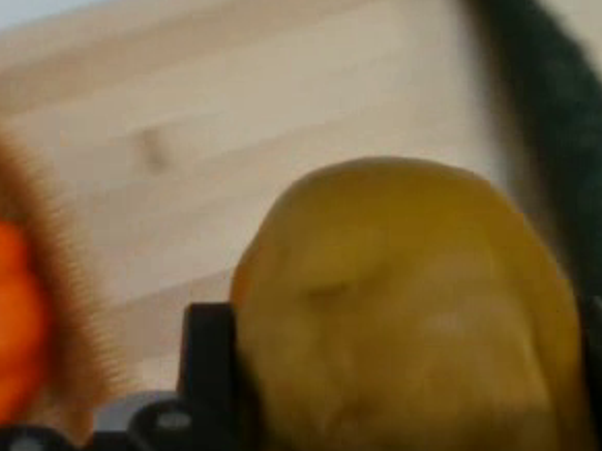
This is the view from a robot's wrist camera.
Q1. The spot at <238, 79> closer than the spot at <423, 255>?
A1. no

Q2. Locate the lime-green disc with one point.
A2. not in view

